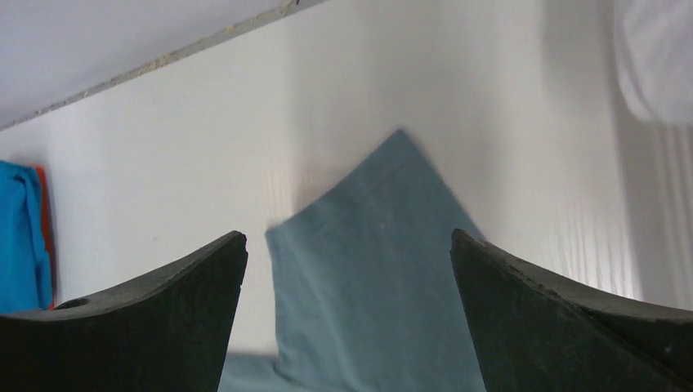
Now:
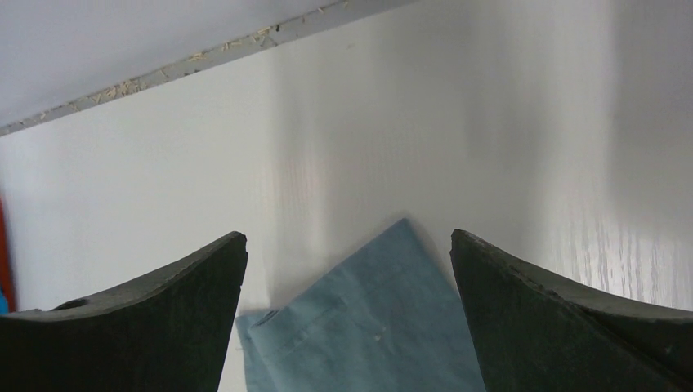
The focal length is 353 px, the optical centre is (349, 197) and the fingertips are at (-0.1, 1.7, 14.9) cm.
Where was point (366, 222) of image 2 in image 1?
[370, 137]
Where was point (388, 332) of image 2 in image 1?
[391, 219]
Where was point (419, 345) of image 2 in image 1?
[416, 225]
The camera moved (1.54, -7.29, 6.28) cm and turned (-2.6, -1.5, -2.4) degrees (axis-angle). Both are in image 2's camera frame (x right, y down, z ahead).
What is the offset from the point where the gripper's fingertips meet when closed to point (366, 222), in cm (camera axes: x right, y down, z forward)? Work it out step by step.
Same point in image 1: (370, 137)
Lens distortion: small
With the camera's turn undone = (370, 137) rotated by (2.6, 1.5, 2.4) degrees = (382, 121)
Disparity in y = 121 - 222 = -101 px
Pixels from centre = 121 - 197 = -76 px
Depth = (focal length * move down - pixels from centre * move ahead) / disparity = (353 * (-7.29) - (-76) * 6.28) / (-101) = (-2573.37 - (-477.28)) / (-101) = -2096.09 / (-101) = 20.8 cm
Right of the camera = (x - centre x) * depth / focal length = (366 - 349) * 20.8 / 353 = 1.0 cm
Down from the camera = (y - centre y) * depth / focal length = (222 - 197) * 20.8 / 353 = 1.5 cm
Offset = (right, down, depth) - fingertips = (1.0, 1.5, 20.8) - (-0.1, 1.7, 14.9) = (1.1, -0.2, 5.9) cm
Between the fingers? no
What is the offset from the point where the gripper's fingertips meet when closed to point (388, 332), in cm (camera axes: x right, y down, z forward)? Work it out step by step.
Same point in image 1: (391, 219)
Lens distortion: small
With the camera's turn undone = (391, 219) rotated by (2.6, 1.5, 2.4) degrees = (400, 205)
Disparity in y = 205 - 332 = -127 px
Pixels from centre = 205 - 197 = 8 px
Depth = (focal length * move down - pixels from centre * move ahead) / disparity = (353 * (-7.29) - 8 * 6.28) / (-127) = (-2573.37 - 50.24) / (-127) = -2623.61 / (-127) = 20.7 cm
Right of the camera = (x - centre x) * depth / focal length = (388 - 349) * 20.7 / 353 = 2.3 cm
Down from the camera = (y - centre y) * depth / focal length = (332 - 197) * 20.7 / 353 = 7.9 cm
Offset = (right, down, depth) - fingertips = (2.3, 7.9, 20.7) - (-0.1, 1.7, 14.9) = (2.4, 6.2, 5.8) cm
Between the fingers? no
